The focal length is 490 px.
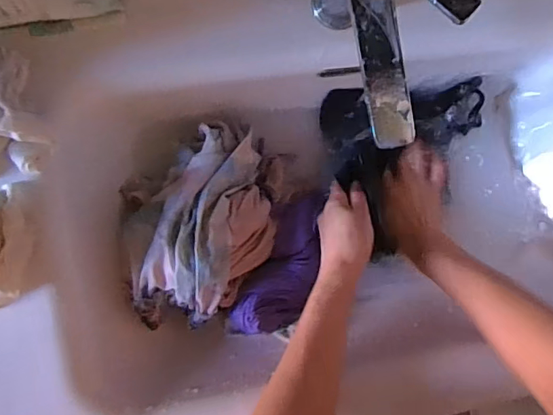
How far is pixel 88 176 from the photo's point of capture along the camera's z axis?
0.528m

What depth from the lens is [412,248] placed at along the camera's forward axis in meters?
0.575

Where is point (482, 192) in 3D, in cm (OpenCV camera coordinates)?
(25.9, -1.9, 59.0)

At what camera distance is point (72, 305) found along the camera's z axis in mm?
499

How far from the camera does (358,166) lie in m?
0.572

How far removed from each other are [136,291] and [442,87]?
0.414 m

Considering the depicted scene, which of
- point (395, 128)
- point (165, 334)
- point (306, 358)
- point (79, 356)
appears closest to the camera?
point (395, 128)

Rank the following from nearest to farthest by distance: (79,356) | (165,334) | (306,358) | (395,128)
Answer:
(395,128)
(306,358)
(79,356)
(165,334)

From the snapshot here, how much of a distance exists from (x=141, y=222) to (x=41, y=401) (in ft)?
0.615

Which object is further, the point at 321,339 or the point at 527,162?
the point at 527,162

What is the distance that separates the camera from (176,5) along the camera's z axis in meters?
0.536

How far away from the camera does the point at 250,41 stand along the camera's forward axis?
1.875 ft

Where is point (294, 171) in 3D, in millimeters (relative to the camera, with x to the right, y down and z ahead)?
(25, -46, 616)

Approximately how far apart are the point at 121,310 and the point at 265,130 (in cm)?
26.1

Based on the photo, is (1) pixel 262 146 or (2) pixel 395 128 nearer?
(2) pixel 395 128

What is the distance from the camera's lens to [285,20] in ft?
1.837

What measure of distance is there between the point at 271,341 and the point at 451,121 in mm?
340

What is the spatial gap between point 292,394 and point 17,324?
0.854 ft

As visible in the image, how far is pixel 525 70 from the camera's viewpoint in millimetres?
559

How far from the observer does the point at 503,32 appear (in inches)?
21.26

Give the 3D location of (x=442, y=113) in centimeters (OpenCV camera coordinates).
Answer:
(20.6, -11.6, 58.2)

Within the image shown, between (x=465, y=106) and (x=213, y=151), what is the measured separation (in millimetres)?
308
